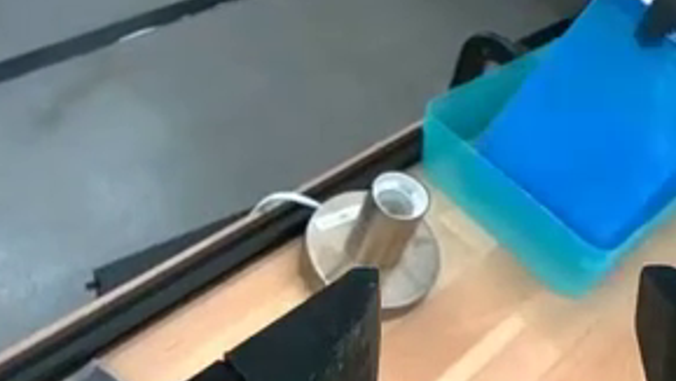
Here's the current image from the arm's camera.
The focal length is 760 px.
Comparing the point at (38, 253) with the point at (415, 136), the object at greater depth is the point at (38, 253).
Along the camera's viewing axis, the point at (623, 38) is 59 cm out.
The point at (204, 94) appears at a camera distance of 192 cm.
Between the point at (256, 101) and the point at (585, 255), the lens is nearest to the point at (585, 255).
The depth of the point at (134, 50) is 200 cm.
The estimated distance from the point at (585, 255) to the point at (134, 50) is 168 cm.
